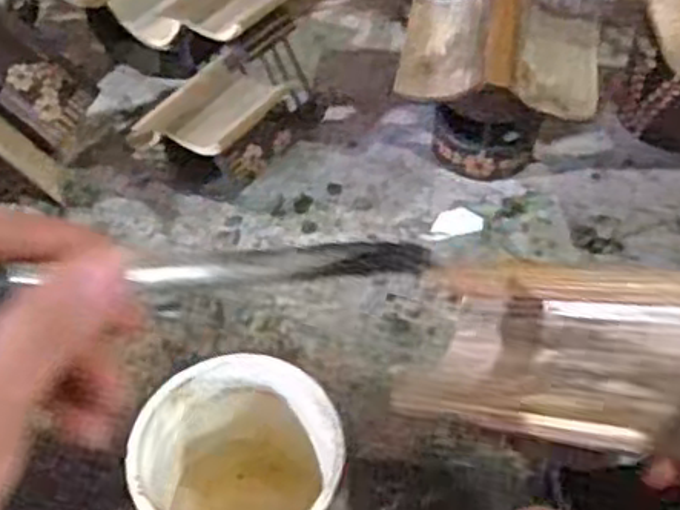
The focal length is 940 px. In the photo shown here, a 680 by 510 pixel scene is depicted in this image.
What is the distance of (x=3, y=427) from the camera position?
0.27 meters

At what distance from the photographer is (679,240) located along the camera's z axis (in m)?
0.64

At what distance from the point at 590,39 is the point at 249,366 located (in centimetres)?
33.1

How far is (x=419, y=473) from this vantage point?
52.2 cm

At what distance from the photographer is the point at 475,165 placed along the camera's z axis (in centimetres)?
65.4

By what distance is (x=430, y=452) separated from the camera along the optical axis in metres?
0.53

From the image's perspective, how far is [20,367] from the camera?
10.43 inches

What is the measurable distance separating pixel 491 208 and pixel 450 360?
29.8 cm

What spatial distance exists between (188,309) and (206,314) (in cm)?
1.2

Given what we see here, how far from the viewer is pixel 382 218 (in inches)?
25.45

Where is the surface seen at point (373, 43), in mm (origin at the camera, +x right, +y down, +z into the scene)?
(26, -171, 762)

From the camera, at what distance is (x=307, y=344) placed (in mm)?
588

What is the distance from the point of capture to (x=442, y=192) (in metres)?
0.67

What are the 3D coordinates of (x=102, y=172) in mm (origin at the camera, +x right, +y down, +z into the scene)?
(-174, -60, 670)

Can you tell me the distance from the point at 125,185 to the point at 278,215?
116 mm

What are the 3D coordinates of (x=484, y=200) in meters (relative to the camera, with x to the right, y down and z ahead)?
(0.098, -0.038, 0.660)

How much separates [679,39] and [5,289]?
458 mm
